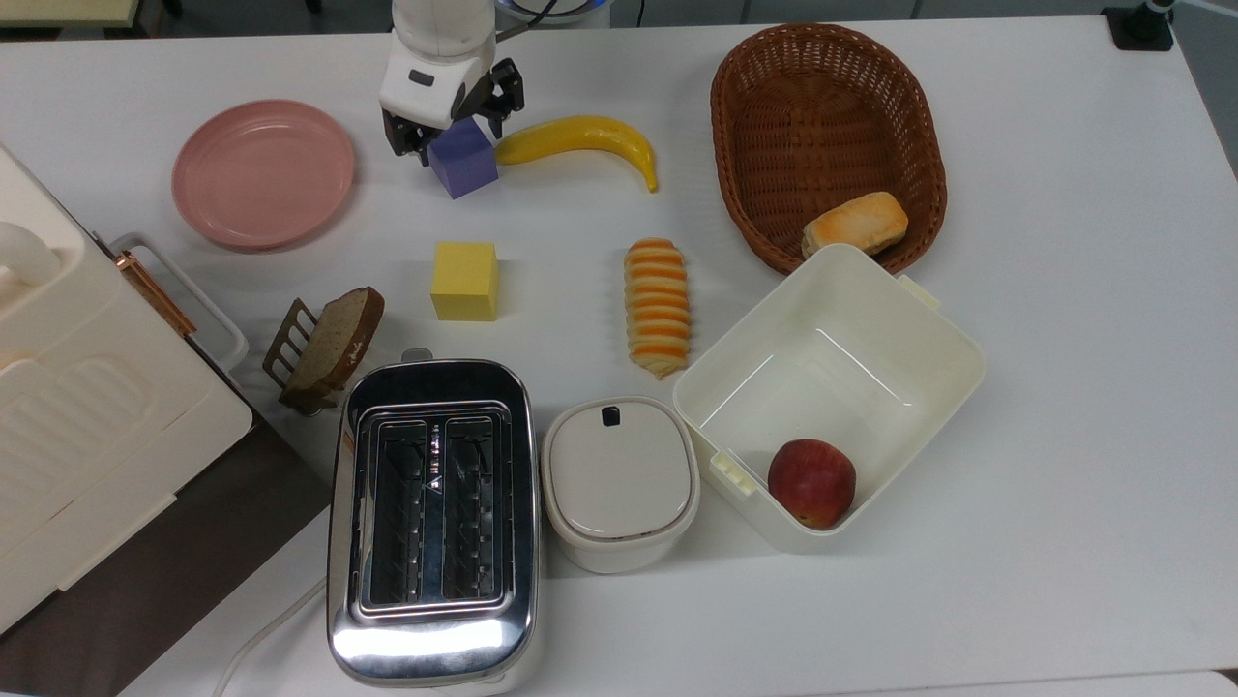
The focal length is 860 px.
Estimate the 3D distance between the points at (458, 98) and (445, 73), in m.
0.026
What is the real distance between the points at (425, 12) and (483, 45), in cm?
7.5
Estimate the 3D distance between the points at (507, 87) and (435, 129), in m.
0.085
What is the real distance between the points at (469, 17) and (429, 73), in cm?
6.3
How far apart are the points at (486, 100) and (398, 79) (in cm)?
16.9
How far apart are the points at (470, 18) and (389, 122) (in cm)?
19.1
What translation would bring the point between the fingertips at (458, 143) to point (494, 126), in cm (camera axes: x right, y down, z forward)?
4.1, -1.8, -0.7
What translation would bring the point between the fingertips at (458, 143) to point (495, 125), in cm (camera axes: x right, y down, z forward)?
4.3, -1.6, -1.6
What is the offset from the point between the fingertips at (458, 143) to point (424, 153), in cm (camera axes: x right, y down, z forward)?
-3.0, 2.0, -4.0
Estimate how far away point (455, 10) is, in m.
0.687
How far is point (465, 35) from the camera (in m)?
0.725
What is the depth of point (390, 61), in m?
0.744
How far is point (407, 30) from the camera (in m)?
0.723
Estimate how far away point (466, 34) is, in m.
0.724
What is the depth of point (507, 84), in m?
0.883
